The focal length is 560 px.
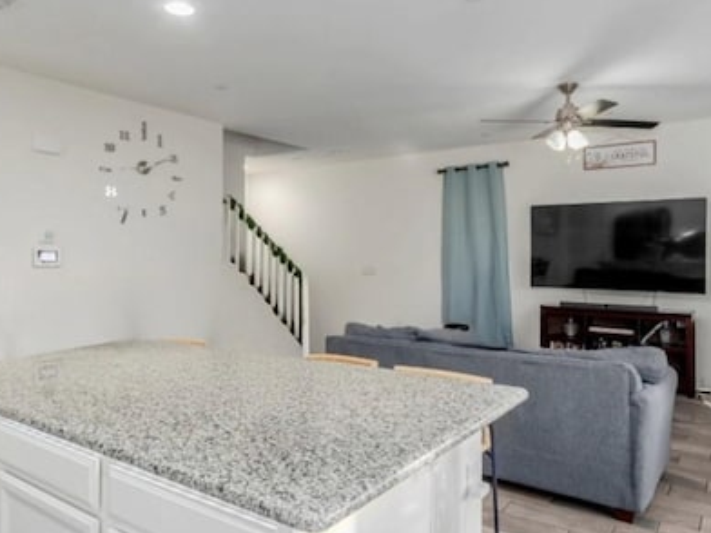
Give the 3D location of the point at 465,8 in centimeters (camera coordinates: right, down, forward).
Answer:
(60, -142, 299)

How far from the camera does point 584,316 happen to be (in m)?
5.80

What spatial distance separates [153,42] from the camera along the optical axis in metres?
3.45

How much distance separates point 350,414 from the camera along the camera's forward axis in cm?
162

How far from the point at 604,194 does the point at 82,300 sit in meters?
5.32

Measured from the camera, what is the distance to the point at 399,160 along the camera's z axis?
24.8ft

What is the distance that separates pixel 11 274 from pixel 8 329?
15.5 inches

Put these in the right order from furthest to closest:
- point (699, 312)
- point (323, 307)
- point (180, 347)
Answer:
point (323, 307) > point (699, 312) > point (180, 347)

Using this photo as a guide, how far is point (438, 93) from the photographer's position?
461 cm

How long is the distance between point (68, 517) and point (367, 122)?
15.4 feet

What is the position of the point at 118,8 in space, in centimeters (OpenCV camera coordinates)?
(-130, -142, 296)

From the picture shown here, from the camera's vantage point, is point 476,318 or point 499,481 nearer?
point 499,481

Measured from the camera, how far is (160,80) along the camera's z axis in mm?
4220

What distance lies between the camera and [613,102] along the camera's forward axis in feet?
14.5

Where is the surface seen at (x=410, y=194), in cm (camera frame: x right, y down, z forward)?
(75, -98, 751)

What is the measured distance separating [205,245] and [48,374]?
3.38m

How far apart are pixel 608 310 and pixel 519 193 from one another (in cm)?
173

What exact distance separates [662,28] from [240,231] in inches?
172

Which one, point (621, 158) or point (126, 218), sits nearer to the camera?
point (126, 218)

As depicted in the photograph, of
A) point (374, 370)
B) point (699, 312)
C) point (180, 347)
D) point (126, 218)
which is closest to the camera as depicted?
point (374, 370)

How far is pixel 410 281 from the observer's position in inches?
297

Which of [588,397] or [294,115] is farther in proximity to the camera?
[294,115]

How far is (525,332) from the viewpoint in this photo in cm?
665
